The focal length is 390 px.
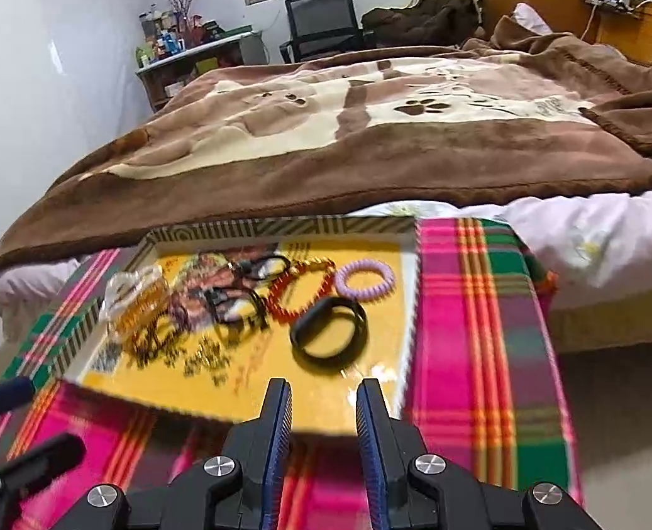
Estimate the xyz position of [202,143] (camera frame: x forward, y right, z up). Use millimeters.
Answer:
(839, -285, 286)

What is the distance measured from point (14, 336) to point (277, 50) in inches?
93.82

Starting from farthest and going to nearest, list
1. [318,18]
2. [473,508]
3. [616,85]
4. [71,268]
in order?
[318,18]
[616,85]
[71,268]
[473,508]

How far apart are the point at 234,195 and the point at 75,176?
0.512 meters

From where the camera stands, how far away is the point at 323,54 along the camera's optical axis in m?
2.247

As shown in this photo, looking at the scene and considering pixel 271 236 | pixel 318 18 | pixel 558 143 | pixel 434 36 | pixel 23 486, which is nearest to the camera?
pixel 23 486

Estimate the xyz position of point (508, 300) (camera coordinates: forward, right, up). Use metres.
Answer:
(0.310, 0.160, -0.029)

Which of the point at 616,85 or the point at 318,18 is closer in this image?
the point at 616,85

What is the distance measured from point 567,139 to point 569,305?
39.7 cm

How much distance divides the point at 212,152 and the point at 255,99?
38.2 centimetres

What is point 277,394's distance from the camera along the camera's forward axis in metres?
0.108

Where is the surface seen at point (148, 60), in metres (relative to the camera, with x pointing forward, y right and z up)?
(2.071, -1.138, 1.352)

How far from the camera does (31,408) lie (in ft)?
1.000

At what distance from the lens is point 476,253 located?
0.366 meters

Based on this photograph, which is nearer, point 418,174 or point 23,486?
point 23,486

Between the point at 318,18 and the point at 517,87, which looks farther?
the point at 318,18

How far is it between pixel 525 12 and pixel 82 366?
6.672 feet

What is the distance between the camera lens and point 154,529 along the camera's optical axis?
60 millimetres

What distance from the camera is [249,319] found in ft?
1.115

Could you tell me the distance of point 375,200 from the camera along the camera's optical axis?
0.562 m

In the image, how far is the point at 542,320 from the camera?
0.287 metres

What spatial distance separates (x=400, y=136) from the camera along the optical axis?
0.748 meters

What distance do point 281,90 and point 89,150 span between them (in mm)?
1226
